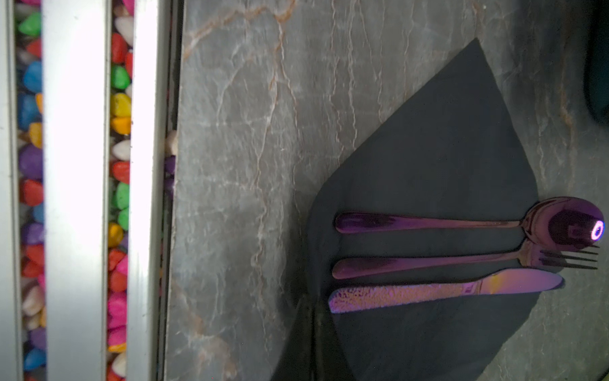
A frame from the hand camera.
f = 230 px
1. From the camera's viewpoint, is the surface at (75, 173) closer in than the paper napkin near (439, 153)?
yes
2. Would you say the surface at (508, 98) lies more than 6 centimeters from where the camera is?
yes
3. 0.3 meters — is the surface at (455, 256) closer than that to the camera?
yes
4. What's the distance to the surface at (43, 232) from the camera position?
Its depth is about 9.9 centimeters.
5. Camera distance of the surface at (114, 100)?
The surface at (114, 100) sits about 9.9 centimeters away.
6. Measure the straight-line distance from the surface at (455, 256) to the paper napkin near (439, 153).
My estimate is 6.9 centimeters.
